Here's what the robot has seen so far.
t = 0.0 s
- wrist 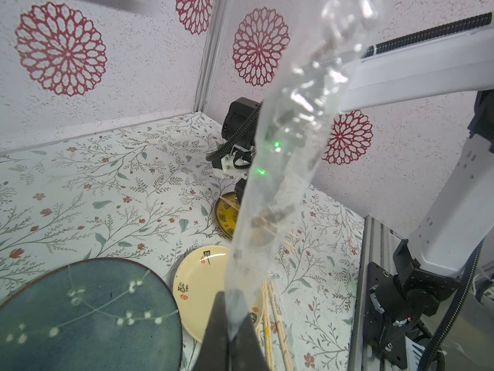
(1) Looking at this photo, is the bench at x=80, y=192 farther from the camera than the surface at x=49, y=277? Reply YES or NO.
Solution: YES.
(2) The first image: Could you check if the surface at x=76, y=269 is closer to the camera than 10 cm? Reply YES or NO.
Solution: NO.
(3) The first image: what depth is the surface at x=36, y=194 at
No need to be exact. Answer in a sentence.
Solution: The surface at x=36, y=194 is at a depth of 35 cm.
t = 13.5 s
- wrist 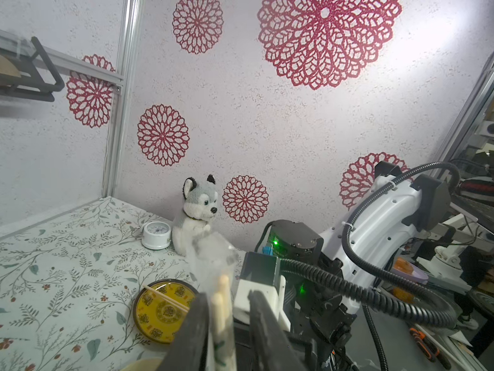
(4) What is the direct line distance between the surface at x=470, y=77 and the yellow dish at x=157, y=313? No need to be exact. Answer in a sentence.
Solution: Between the surface at x=470, y=77 and the yellow dish at x=157, y=313, the distance is 97 cm.
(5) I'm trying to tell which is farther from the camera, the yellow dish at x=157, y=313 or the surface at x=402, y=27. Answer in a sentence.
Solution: Checking the yellow dish at x=157, y=313 against the surface at x=402, y=27, the farther from the camera turns out to be the surface at x=402, y=27.
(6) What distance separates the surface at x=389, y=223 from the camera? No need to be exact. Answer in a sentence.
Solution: In camera coordinates, the surface at x=389, y=223 has a depth of 32 cm.
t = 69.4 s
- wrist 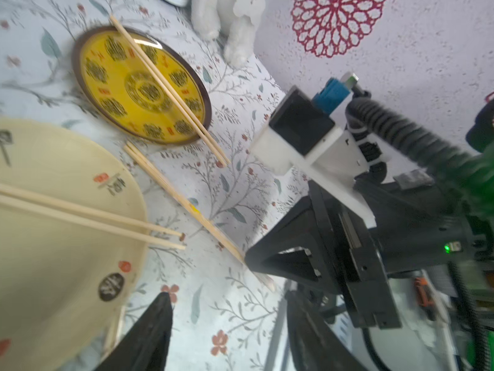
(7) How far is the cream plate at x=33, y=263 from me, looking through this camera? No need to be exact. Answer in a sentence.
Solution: The photo places the cream plate at x=33, y=263 at a depth of 12 cm.
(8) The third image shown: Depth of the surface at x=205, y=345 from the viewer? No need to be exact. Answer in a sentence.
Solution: Along the camera's viewing axis, the surface at x=205, y=345 is 17 cm out.
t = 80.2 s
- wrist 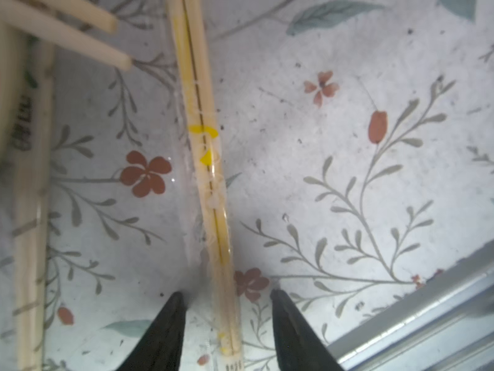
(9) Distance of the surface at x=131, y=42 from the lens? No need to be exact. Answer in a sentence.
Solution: The depth of the surface at x=131, y=42 is 6 cm.
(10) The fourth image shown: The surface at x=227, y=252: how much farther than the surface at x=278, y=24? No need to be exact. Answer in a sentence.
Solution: The range offset of the surface at x=227, y=252 beyond the surface at x=278, y=24 is 2 cm.
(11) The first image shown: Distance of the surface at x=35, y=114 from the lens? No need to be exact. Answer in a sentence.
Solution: The camera's distance to the surface at x=35, y=114 comes out to 42 cm.
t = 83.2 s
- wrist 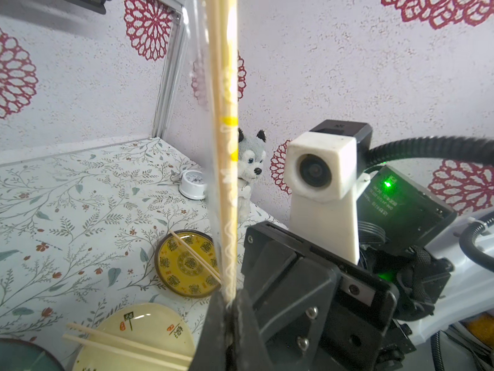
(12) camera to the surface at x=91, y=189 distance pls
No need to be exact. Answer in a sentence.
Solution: Measured from the camera, the surface at x=91, y=189 is 46 cm away.
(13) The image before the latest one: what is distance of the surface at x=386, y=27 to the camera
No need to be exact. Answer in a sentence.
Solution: The surface at x=386, y=27 has a depth from the camera of 7 cm.
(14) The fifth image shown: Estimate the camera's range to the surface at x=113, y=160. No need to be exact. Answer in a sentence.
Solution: The surface at x=113, y=160 has a depth from the camera of 57 cm.
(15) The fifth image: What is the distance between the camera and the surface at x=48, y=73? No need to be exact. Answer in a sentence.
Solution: In camera coordinates, the surface at x=48, y=73 has a depth of 43 cm.
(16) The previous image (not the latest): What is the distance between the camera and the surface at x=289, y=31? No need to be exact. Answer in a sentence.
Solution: In camera coordinates, the surface at x=289, y=31 has a depth of 7 cm.
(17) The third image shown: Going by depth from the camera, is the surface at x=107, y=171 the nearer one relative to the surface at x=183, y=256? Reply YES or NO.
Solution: YES.
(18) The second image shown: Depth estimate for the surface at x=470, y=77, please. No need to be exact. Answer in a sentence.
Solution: Along the camera's viewing axis, the surface at x=470, y=77 is 60 cm out.
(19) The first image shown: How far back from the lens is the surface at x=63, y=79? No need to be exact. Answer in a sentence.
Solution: Seen from the camera, the surface at x=63, y=79 lies at a depth of 44 cm.
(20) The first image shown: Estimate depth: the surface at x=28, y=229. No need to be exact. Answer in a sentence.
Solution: The z-distance from the camera to the surface at x=28, y=229 is 31 cm.
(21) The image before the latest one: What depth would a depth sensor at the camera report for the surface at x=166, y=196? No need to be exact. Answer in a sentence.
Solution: Looking through the camera, the surface at x=166, y=196 is about 8 cm away.
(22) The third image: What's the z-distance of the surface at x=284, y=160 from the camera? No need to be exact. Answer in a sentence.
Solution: The z-distance from the camera to the surface at x=284, y=160 is 13 cm.
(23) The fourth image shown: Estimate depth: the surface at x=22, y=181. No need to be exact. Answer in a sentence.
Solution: The estimated depth of the surface at x=22, y=181 from the camera is 7 cm.
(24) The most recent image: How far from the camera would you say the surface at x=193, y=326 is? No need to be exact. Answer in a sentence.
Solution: The range from the camera to the surface at x=193, y=326 is 34 cm.
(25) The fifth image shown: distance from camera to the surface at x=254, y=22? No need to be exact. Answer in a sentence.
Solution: The z-distance from the camera to the surface at x=254, y=22 is 58 cm.
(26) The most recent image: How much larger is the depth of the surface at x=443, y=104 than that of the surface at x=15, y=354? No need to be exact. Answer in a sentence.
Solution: The additional distance from the camera to the surface at x=443, y=104, beyond the surface at x=15, y=354, is 27 cm.
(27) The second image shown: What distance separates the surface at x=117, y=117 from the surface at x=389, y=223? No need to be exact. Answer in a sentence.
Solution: Between the surface at x=117, y=117 and the surface at x=389, y=223, the distance is 85 cm.
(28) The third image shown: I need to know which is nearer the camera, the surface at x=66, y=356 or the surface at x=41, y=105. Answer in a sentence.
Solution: When the surface at x=66, y=356 and the surface at x=41, y=105 are compared by distance to the camera, the closer is the surface at x=66, y=356.
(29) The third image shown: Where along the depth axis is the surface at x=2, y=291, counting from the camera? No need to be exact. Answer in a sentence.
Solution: By my estimate, the surface at x=2, y=291 is 11 cm from the camera.
